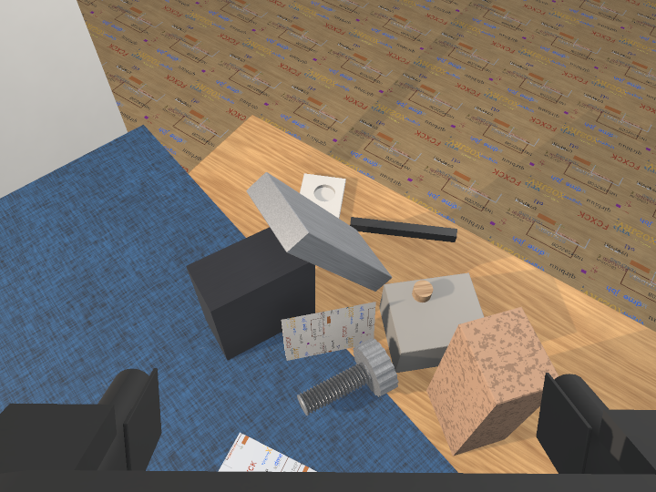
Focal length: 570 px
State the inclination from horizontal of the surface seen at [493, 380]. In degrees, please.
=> ~0°.
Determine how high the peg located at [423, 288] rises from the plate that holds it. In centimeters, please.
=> ~1 cm.
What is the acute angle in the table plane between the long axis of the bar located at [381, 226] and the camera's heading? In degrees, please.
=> ~84°.
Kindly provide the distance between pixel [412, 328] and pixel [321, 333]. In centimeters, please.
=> ~8 cm.
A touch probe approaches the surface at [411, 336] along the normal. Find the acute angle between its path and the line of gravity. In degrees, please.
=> ~0°.
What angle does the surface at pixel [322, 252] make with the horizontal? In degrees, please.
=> ~90°.
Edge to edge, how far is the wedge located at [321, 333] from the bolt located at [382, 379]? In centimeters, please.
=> ~1 cm.
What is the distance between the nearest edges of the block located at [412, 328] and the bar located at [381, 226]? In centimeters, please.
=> ~6 cm.
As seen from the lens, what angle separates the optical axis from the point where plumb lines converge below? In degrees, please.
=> ~33°.
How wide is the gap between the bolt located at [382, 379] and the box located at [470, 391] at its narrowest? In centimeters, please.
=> ~3 cm.
